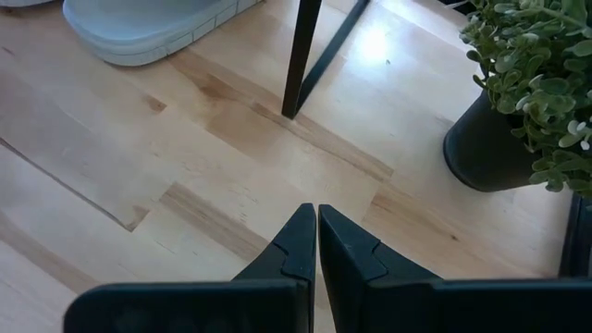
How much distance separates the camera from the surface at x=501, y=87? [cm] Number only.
13.4
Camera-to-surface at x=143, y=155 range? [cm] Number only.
21.3
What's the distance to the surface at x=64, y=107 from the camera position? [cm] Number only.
21.7
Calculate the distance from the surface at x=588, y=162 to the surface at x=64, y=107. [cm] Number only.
30.9
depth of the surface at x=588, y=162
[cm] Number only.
12.7
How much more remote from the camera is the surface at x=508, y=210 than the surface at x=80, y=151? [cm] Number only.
3.4
